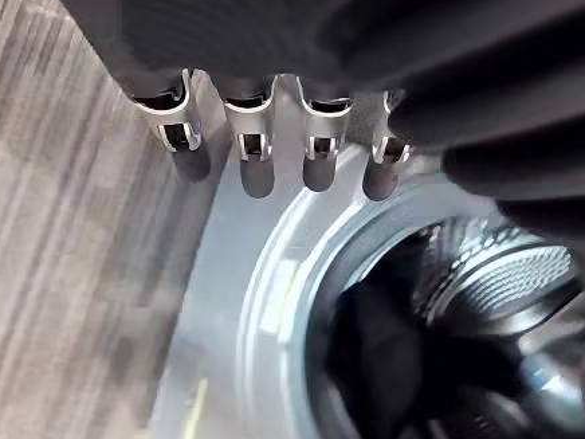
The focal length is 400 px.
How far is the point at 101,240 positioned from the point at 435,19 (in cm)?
61.7

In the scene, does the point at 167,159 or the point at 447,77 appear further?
the point at 167,159

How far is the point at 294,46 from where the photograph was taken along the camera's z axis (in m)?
0.076

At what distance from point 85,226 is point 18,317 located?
0.139 meters

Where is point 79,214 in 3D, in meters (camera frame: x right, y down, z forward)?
(-0.283, -0.006, 0.583)

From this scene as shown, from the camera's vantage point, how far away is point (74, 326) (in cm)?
59.4

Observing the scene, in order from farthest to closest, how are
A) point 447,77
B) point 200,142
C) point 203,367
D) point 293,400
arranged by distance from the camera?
point 203,367, point 293,400, point 200,142, point 447,77

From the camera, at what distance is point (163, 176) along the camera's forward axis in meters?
0.642

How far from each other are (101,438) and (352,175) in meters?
0.551

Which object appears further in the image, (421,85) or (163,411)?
(163,411)

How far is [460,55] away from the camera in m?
0.063

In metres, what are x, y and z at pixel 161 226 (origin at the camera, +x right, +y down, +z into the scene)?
(-0.198, 0.011, 0.649)

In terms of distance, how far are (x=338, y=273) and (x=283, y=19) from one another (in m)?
0.407

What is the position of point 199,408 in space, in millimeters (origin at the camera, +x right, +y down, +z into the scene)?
(-127, 262, 566)

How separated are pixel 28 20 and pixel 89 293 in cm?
34.7

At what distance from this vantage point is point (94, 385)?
620mm

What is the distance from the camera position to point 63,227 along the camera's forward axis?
57.4 centimetres

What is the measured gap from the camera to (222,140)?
68.7 cm

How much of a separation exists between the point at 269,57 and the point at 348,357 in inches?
16.29

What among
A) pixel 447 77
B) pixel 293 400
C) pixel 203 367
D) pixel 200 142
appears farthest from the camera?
pixel 203 367

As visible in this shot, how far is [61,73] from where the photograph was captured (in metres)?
0.553

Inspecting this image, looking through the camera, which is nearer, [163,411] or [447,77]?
[447,77]

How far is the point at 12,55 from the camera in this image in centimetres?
52.4
